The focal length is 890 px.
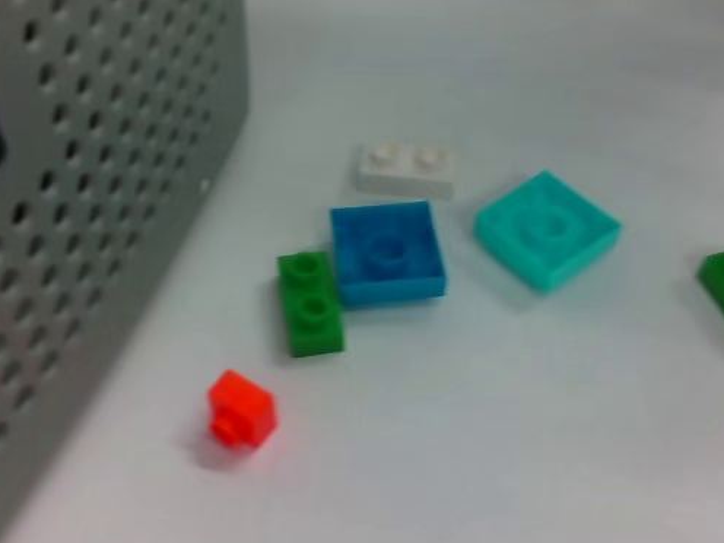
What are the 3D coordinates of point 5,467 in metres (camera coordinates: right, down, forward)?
(-0.081, 0.045, 0.201)

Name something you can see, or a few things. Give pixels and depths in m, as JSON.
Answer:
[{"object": "bin wall", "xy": [43, 194], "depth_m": 0.186}, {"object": "blue block", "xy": [387, 251], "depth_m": 0.272}]

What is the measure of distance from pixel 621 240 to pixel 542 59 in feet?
0.300

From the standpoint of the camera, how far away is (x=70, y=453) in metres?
0.236

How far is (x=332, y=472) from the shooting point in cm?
23.3

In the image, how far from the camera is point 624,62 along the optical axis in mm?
339

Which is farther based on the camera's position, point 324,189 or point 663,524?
point 324,189

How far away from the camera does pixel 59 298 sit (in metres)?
0.202

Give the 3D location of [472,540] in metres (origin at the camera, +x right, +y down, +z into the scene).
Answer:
(0.027, 0.066, 0.223)

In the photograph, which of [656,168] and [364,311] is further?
[656,168]

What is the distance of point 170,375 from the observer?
9.89 inches

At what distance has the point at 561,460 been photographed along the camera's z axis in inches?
9.31

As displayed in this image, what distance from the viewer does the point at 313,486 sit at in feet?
0.757

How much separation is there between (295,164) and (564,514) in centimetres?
14.5

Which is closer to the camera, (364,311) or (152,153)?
(152,153)

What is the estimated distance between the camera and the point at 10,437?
0.651 feet

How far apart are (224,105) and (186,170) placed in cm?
3.2

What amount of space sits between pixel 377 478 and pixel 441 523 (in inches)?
0.78
